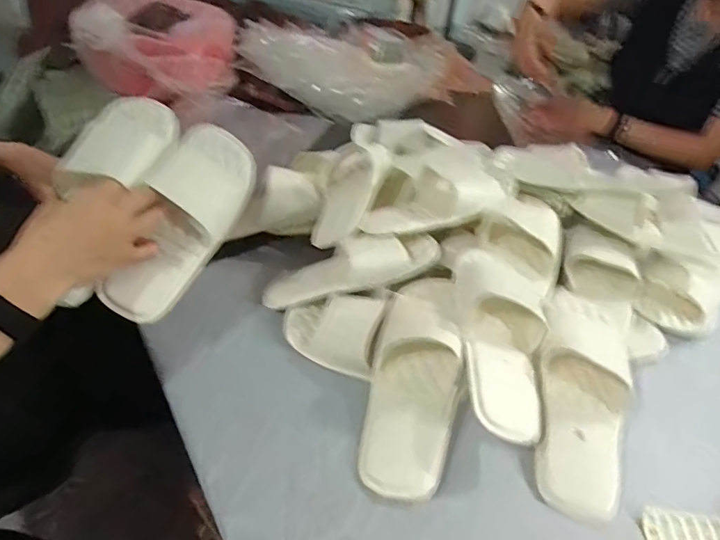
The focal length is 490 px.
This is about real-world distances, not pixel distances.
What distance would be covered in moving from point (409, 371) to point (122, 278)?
32.5 cm

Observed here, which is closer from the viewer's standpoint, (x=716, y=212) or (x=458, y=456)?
(x=458, y=456)

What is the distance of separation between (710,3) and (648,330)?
81.4cm

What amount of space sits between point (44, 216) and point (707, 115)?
1.211 metres

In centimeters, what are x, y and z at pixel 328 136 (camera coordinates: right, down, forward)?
(-6.3, -25.9, 95.0)

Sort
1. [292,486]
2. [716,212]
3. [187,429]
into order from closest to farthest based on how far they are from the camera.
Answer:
[292,486] → [187,429] → [716,212]

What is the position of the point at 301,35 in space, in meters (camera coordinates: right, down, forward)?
(-0.143, -0.569, 1.188)

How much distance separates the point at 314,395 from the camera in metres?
0.553

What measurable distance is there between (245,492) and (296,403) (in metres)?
0.106

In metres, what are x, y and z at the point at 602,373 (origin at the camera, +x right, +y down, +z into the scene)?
(0.267, 0.114, 0.542)

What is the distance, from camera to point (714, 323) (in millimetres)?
685

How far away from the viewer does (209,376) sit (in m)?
0.579

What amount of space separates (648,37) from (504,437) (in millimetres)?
1060

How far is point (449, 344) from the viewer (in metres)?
0.537

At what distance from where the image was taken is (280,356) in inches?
23.42

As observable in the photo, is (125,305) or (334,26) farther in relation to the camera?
(334,26)

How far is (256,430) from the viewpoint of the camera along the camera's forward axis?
0.529 metres

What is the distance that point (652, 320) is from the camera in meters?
0.675

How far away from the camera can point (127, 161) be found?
55.8 cm

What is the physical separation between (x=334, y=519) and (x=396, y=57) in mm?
1094

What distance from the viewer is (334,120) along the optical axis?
37.51 inches

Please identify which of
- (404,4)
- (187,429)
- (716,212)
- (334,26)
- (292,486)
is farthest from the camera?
(404,4)

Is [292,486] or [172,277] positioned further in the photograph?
[172,277]
